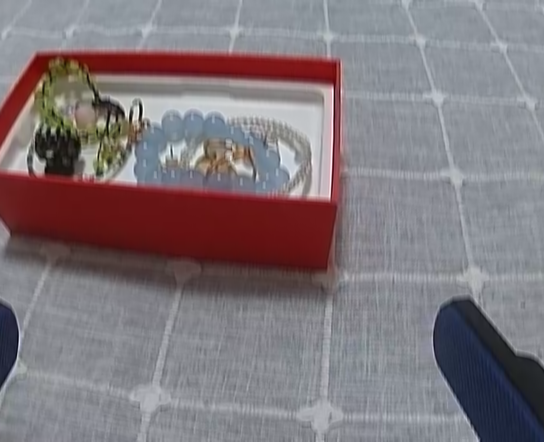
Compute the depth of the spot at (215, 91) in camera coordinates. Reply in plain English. The spot at (215, 91) lies at roughly 264 mm from the camera.
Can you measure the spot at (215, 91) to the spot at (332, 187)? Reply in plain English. The spot at (215, 91) and the spot at (332, 187) are 93 mm apart.
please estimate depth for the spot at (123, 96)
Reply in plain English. From the viewpoint of this photo, the spot at (123, 96) is 265 mm away.
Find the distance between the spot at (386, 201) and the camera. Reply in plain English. In this image, the depth of the spot at (386, 201) is roughly 268 mm.
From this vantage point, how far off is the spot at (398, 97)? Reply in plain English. Relative to the camera, the spot at (398, 97) sits at a depth of 321 mm.
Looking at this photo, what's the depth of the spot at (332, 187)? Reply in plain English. In camera coordinates, the spot at (332, 187) has a depth of 215 mm.
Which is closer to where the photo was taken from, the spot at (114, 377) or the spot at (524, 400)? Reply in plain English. Of the spot at (524, 400) and the spot at (114, 377), the one nearer the lens is the spot at (524, 400).
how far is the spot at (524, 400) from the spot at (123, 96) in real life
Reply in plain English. The straight-line distance between the spot at (123, 96) and the spot at (524, 400) is 251 mm.
